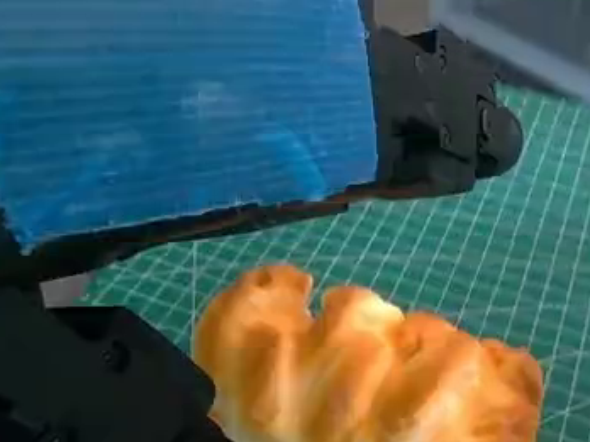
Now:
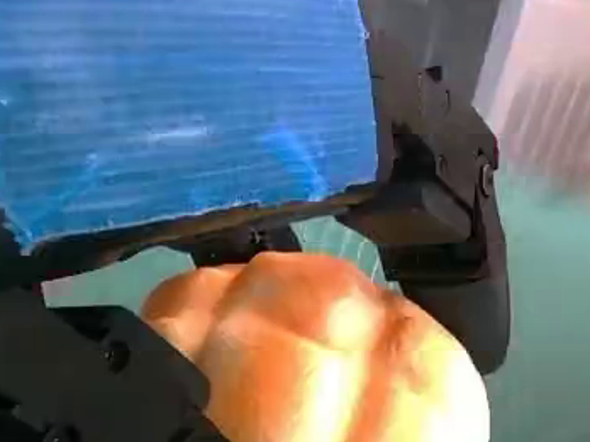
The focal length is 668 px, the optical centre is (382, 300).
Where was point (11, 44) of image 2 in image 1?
on the gripper
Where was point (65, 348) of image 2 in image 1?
on the gripper
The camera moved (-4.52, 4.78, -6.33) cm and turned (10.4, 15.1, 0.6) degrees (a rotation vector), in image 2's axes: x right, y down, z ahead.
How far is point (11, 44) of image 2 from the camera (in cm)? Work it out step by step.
Match in image 1: it moves with the camera, so can't triangulate
Estimated depth ≈ 5.1 cm
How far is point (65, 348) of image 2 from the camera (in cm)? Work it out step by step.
Match in image 1: it moves with the camera, so can't triangulate
Estimated depth ≈ 7.2 cm
